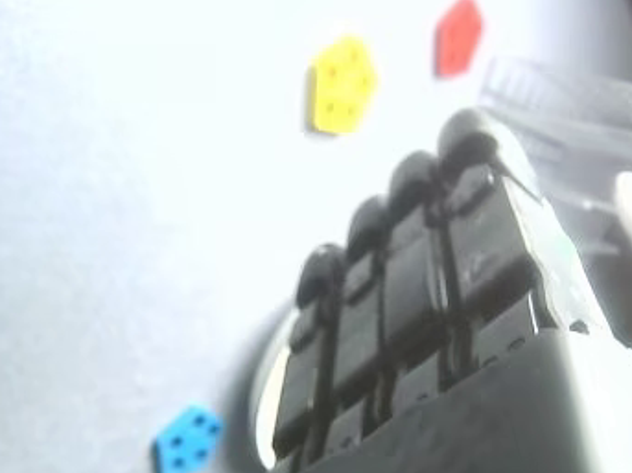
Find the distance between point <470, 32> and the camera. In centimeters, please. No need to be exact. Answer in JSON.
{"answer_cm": 44}
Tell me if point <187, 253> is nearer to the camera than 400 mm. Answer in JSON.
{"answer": true}
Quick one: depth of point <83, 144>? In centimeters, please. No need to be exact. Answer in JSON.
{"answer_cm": 26}
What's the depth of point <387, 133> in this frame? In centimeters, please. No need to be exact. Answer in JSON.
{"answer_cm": 42}
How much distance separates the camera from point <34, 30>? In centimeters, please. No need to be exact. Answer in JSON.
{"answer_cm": 24}
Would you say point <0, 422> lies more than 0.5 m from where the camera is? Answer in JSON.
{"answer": false}
